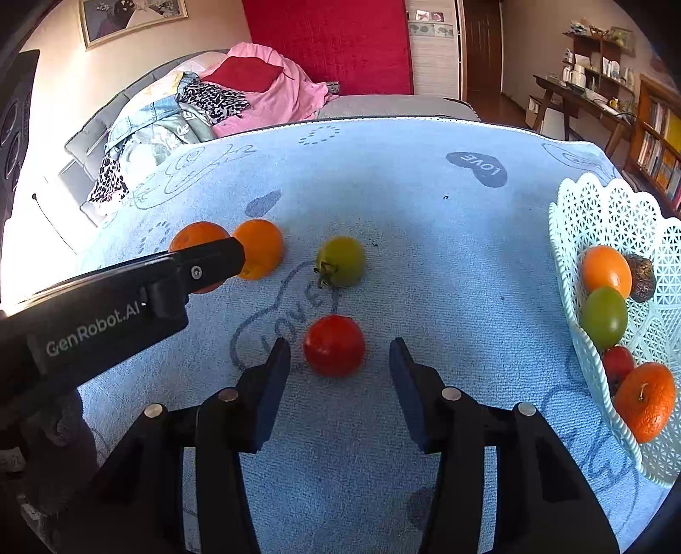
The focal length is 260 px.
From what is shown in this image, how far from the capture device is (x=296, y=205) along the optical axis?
21.1cm

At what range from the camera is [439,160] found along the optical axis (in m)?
0.23

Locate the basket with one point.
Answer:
[612,213]

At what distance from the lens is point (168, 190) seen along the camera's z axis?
28.1 cm

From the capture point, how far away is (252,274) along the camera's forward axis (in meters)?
0.16

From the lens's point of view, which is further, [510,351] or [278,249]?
[278,249]

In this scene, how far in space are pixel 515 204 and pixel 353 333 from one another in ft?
0.58

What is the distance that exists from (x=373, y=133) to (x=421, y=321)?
10.57 inches

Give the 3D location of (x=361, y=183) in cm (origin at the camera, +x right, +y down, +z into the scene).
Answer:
(2.1, -8.5, 22.0)

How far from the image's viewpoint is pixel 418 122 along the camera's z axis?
316 mm

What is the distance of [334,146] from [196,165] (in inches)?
8.03

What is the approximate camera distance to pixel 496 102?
275.9 centimetres

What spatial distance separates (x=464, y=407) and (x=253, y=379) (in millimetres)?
72

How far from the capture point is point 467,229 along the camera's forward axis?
6.60 inches

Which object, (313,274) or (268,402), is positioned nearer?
(268,402)

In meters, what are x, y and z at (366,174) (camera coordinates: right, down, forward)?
(0.027, -0.097, 0.227)

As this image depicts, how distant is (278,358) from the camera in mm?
102

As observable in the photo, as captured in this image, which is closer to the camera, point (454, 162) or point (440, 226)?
point (440, 226)
